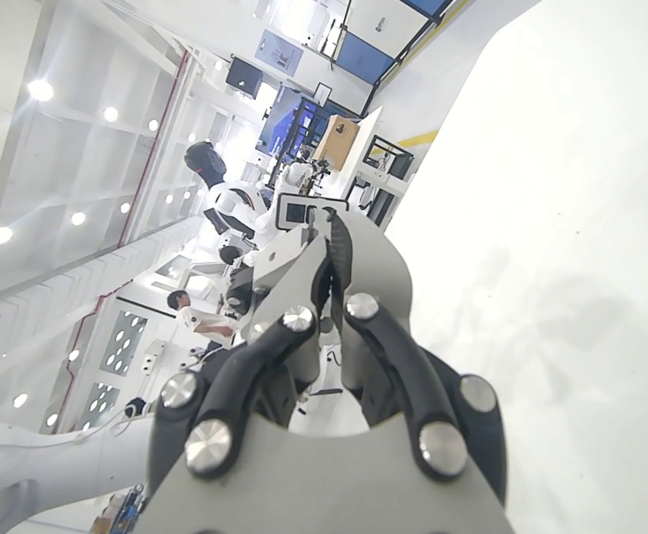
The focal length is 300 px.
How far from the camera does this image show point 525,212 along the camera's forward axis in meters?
0.27

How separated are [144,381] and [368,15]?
6.56m

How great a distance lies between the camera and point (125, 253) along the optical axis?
5.00 m

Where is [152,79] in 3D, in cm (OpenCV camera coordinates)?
(-237.1, -266.2, 419.1)

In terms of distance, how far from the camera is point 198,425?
6.8 cm

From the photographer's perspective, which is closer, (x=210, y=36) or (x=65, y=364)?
(x=210, y=36)

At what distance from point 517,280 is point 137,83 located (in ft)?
17.05

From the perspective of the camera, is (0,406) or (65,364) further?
(65,364)

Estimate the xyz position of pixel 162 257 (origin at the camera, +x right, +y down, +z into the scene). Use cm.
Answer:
(-282.3, -21.7, 567.7)

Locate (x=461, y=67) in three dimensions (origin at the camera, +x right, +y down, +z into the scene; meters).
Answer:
(1.103, -1.598, 2.118)

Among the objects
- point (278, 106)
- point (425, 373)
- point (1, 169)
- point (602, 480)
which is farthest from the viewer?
point (278, 106)

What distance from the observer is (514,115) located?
326 millimetres

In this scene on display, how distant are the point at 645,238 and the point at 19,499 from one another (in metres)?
0.79

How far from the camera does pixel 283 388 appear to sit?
8.6 cm

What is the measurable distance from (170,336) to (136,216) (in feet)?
6.86

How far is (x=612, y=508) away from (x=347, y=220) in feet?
0.68

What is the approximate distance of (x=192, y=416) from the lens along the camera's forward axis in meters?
0.07

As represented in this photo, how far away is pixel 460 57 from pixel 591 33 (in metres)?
2.63

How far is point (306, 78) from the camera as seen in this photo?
4.22 metres

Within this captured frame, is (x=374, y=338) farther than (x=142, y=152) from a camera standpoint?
No

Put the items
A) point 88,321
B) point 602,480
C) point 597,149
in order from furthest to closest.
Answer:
point 88,321
point 597,149
point 602,480

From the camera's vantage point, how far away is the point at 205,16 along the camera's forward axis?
3023mm

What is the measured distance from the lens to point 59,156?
3552 mm
